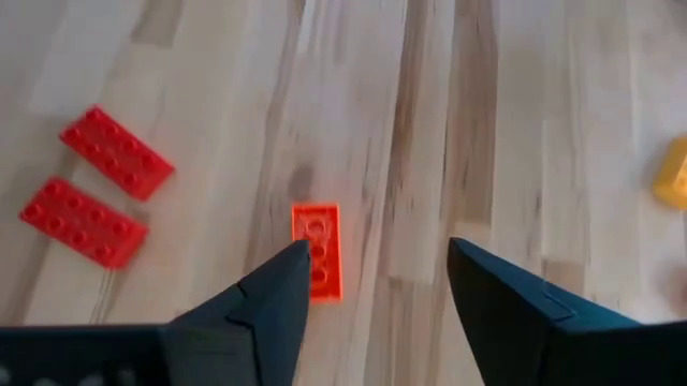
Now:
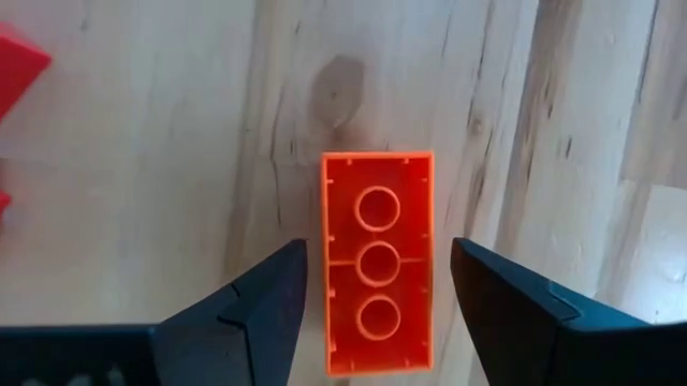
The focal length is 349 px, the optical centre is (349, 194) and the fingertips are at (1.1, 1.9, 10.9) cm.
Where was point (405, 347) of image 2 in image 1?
[330, 289]
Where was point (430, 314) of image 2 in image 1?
[339, 276]
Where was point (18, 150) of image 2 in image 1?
[155, 208]
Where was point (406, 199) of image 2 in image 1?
[328, 227]
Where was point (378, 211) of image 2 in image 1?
[317, 233]
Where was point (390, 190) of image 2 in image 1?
[322, 223]
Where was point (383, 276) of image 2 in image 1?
[319, 259]
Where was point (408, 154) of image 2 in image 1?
[327, 205]
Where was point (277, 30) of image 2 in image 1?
[274, 154]
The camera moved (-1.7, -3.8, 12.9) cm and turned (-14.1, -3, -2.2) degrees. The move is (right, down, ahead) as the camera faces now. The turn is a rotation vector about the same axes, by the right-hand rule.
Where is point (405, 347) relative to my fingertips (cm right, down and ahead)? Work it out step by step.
In image 1: (330, 289)
Lens distortion: small
With the camera's turn undone = (330, 289) rotated by (14.1, 3, 2.2) degrees = (347, 200)
Disparity in y = 200 - 347 = -147 px
Pixels from centre = 200 - 194 = 6 px
Depth = (focal length * move down - pixels from centre * move ahead) / disparity = (349 * (-3.8) - 6 * 12.9) / (-147) = (-1326.2 - 77.4) / (-147) = -1403.6 / (-147) = 9.5 cm
Right of the camera = (x - centre x) * depth / focal length = (405 - 349) * 9.5 / 349 = 1.5 cm
Down from the camera = (y - centre y) * depth / focal length = (347 - 194) * 9.5 / 349 = 4.2 cm
From the fingertips = (right, down, depth) - fingertips = (1.5, 4.2, 9.5) - (1.1, 1.9, 10.9) = (0.4, 2.3, -1.4) cm
Between the fingers? maybe
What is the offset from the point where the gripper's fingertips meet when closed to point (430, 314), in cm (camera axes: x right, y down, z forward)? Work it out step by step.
In image 1: (339, 276)
Lens distortion: small
With the camera's turn undone = (339, 276) rotated by (14.1, 3, 2.2) degrees = (356, 189)
Disparity in y = 189 - 314 = -125 px
Pixels from centre = 189 - 194 = -5 px
Depth = (focal length * move down - pixels from centre * move ahead) / disparity = (349 * (-3.8) - (-5) * 12.9) / (-125) = (-1326.2 - (-64.5)) / (-125) = -1261.7 / (-125) = 10.1 cm
Right of the camera = (x - centre x) * depth / focal length = (430 - 349) * 10.1 / 349 = 2.3 cm
Down from the camera = (y - centre y) * depth / focal length = (314 - 194) * 10.1 / 349 = 3.5 cm
From the fingertips = (right, down, depth) - fingertips = (2.3, 3.5, 10.1) - (1.1, 1.9, 10.9) = (1.2, 1.6, -0.8) cm
Between the fingers? maybe
